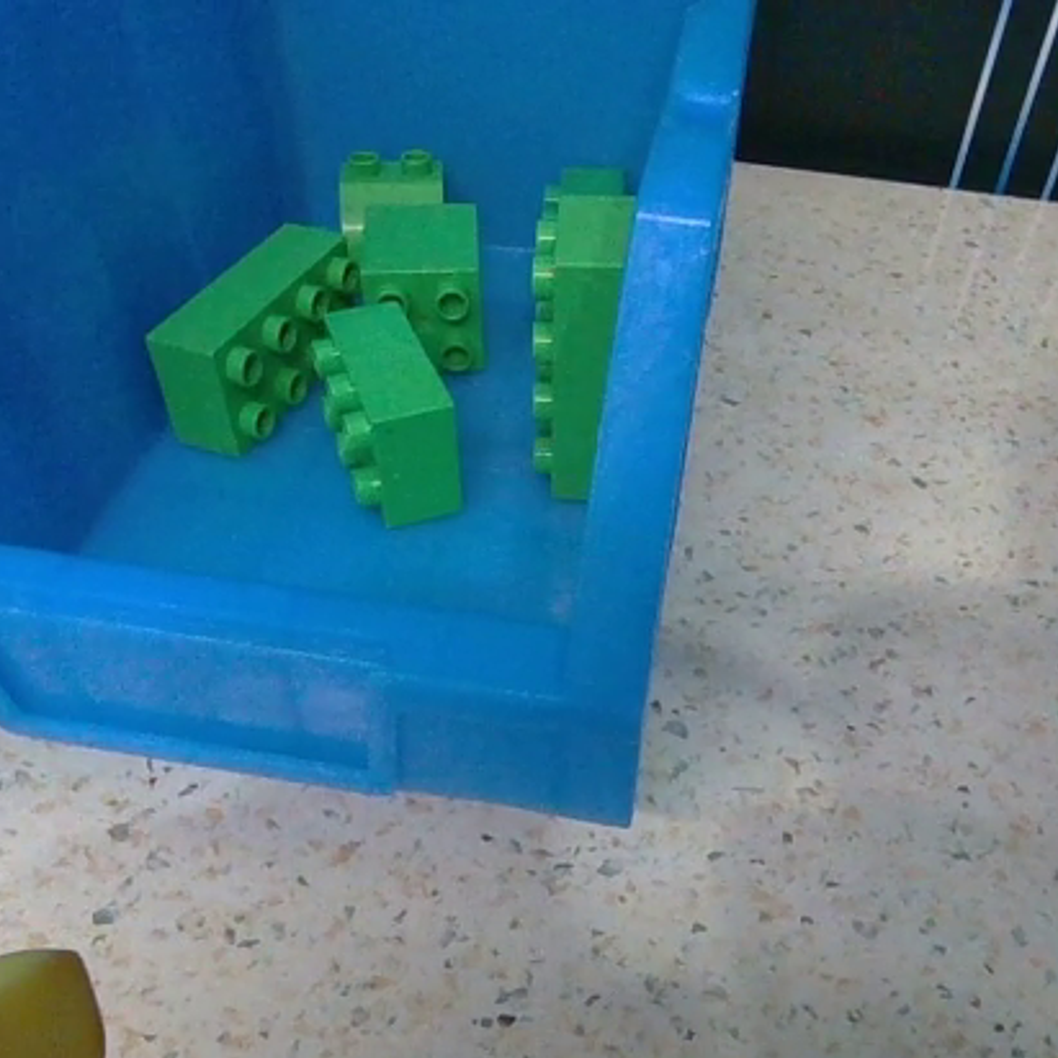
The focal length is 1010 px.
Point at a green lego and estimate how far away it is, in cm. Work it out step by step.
Position in the image: (230, 353)
Opposite edges: (214, 280), (304, 392)
Apparent size = sqrt((304 - 214)^2 + (392 - 280)^2) = 144 px
True size: about 3.5 cm
Distance = focal length * true size / apparent size = 1010 * 3.5 / 144 = 24.5 cm
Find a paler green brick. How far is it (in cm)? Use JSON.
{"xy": [585, 225], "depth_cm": 21.5}
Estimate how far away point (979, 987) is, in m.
0.175
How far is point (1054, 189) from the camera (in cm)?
40.6
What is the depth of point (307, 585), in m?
0.229
